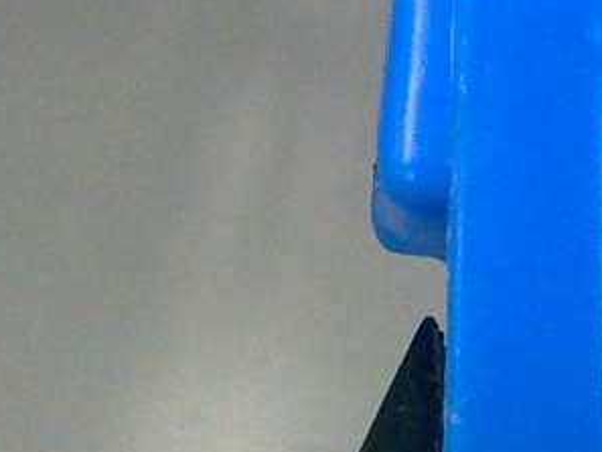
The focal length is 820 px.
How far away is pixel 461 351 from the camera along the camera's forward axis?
0.205 ft

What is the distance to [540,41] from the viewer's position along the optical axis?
0.067m

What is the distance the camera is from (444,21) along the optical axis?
0.236ft

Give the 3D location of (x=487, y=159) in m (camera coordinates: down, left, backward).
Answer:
(-0.006, -0.015, -0.066)

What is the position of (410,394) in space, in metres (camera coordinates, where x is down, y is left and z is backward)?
(0.015, -0.010, -0.073)

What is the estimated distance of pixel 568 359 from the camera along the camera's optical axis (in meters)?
0.062

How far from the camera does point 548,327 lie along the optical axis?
0.062 meters

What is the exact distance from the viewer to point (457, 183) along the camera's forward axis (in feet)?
0.219

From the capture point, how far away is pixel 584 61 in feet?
0.216

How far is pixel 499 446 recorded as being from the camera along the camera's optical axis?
2.44 inches

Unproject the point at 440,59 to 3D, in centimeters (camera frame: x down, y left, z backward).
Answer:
(-1.5, -1.3, -7.2)

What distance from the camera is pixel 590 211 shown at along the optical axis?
6.4 cm
